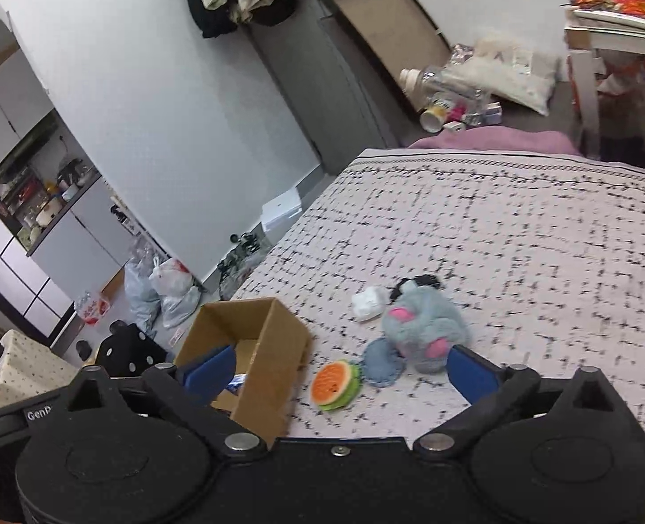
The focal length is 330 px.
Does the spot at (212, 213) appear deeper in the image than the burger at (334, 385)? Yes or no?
yes
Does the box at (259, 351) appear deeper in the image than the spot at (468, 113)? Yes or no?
no
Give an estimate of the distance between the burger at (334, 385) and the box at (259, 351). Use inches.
~3.6 in
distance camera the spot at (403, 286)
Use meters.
0.410 m or so.
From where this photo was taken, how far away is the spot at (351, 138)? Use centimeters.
Looks like 148.9 cm.
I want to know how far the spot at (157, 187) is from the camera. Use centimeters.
Estimated at 130.6 cm.
